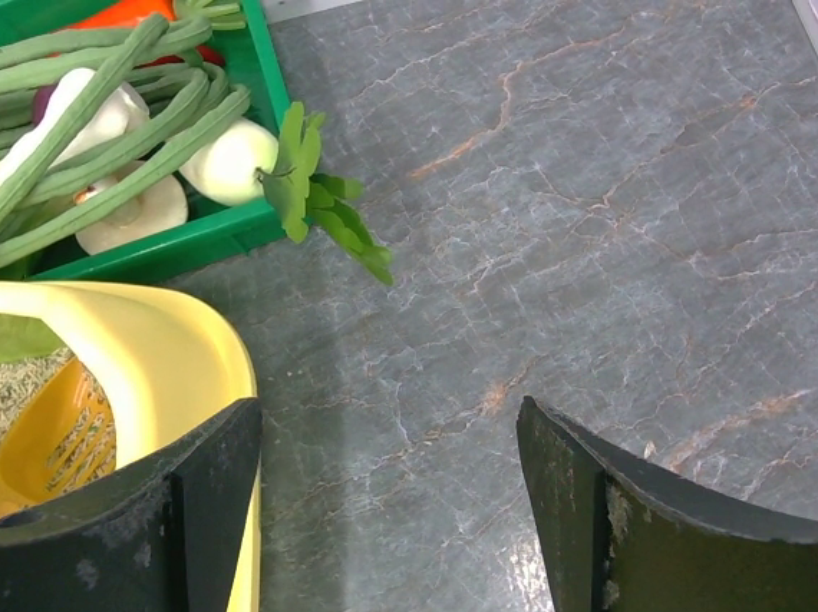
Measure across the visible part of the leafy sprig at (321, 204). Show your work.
True size ≈ 5.0 cm
Endpoints: (282, 226), (361, 183)
Size in pixels = √((361 − 282)² + (226 − 183)²) = 90 px
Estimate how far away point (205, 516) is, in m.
0.105
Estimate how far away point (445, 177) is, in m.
0.398
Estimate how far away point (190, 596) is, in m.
0.097
